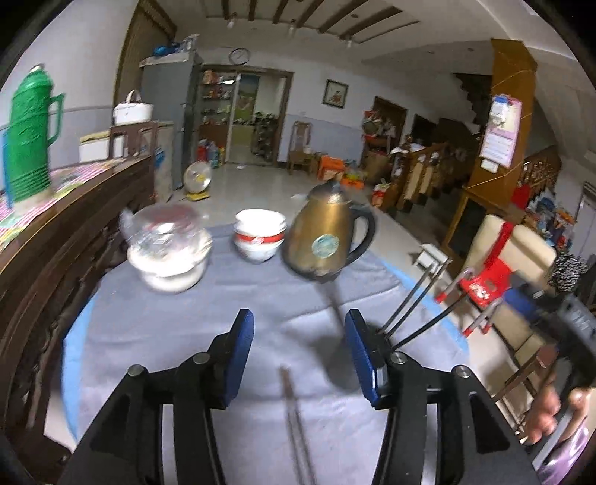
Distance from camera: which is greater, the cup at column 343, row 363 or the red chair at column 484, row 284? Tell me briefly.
It would be the red chair.
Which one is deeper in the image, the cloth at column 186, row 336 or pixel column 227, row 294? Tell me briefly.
I think pixel column 227, row 294.
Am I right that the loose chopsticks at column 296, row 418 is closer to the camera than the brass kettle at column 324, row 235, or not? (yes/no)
Yes
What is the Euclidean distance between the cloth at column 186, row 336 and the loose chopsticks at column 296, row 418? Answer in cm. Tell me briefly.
The distance is about 22.8 cm.
